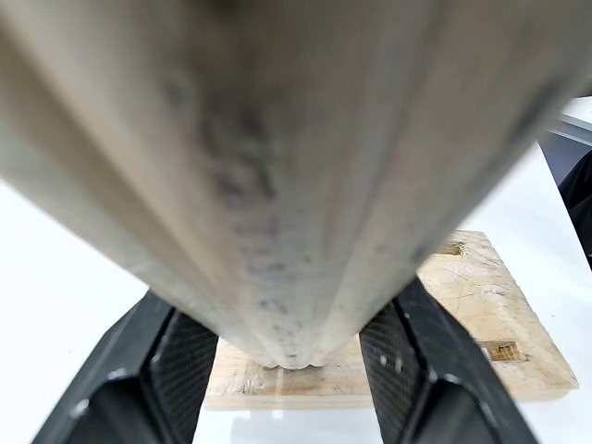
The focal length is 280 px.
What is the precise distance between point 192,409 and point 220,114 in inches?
2.85

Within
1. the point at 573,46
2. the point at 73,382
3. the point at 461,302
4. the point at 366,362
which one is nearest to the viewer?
the point at 573,46

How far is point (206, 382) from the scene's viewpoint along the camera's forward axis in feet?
0.25

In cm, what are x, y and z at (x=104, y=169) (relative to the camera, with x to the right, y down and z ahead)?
(-2.3, -0.8, 3.3)

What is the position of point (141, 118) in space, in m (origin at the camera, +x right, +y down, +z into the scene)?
(-0.016, -0.012, 0.028)

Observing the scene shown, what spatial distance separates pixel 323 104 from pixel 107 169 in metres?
0.03

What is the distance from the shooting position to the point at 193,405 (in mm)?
70

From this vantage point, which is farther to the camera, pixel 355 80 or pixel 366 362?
pixel 366 362

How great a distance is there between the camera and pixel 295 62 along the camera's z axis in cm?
2.4

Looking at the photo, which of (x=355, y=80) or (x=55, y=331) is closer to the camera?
(x=355, y=80)

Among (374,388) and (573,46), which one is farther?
(374,388)

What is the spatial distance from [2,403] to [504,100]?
21.7 cm

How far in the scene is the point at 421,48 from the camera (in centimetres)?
2.4

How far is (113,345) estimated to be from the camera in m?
0.06

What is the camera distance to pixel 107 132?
3.0 cm

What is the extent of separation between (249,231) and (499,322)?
14.8 centimetres

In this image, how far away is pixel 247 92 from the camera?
26mm

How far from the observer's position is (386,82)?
2.6 centimetres

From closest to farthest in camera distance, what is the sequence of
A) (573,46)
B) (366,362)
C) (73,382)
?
1. (573,46)
2. (73,382)
3. (366,362)

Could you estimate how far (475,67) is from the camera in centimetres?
2.6

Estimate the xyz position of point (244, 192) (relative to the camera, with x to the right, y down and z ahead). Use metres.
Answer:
(-0.006, -0.005, 0.034)

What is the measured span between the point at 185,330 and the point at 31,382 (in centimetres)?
14.4
